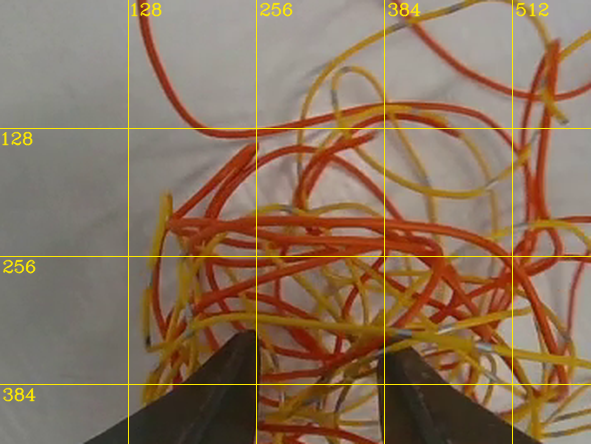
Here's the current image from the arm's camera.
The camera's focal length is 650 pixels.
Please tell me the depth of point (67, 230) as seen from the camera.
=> 17.2 cm.
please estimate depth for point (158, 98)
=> 17.7 cm.
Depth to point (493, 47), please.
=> 19.6 cm.
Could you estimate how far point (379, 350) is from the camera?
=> 13.8 cm.
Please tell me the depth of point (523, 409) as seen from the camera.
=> 19.0 cm.
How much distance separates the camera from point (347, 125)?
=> 18.7 cm.
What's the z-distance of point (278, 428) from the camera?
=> 15.7 cm.
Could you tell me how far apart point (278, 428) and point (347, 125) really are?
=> 8.5 cm.
